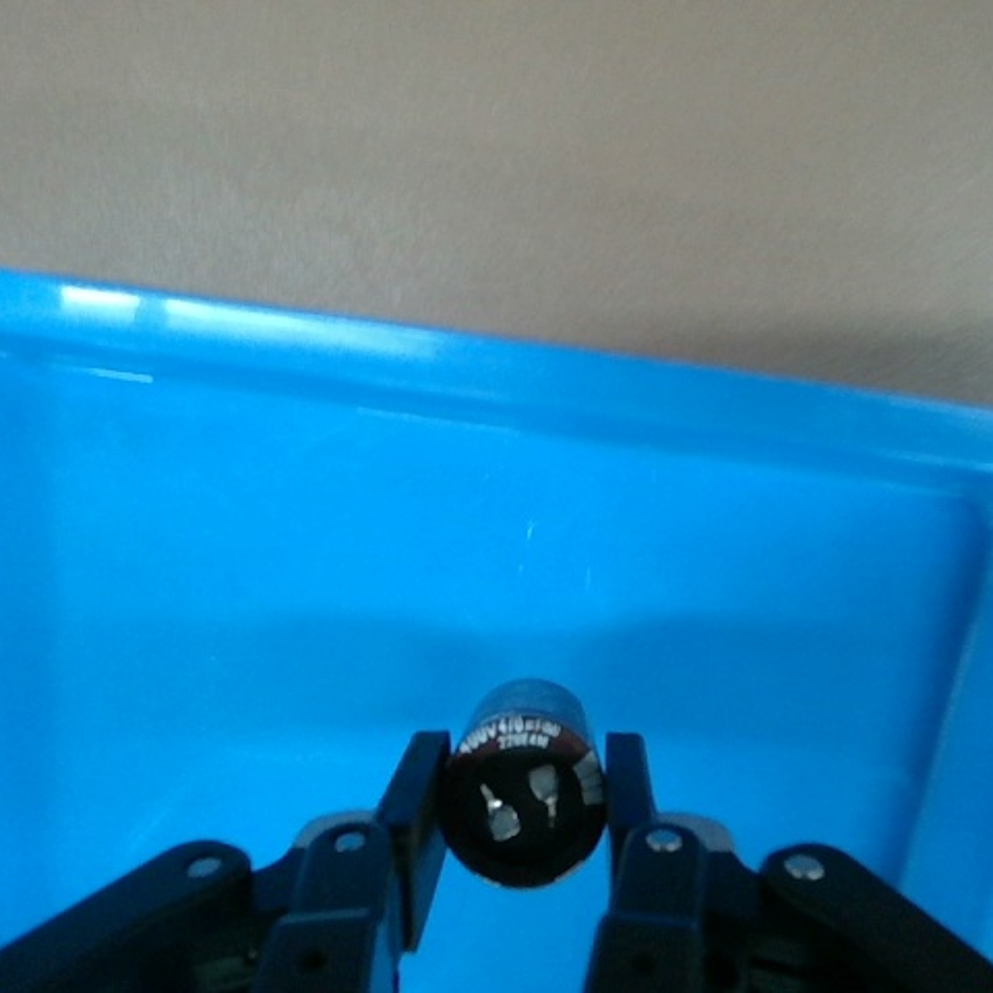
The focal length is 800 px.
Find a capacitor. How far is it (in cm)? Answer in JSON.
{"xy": [522, 776], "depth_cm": 13.8}
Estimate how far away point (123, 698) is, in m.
0.23
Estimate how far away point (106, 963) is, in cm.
9.1
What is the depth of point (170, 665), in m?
0.23
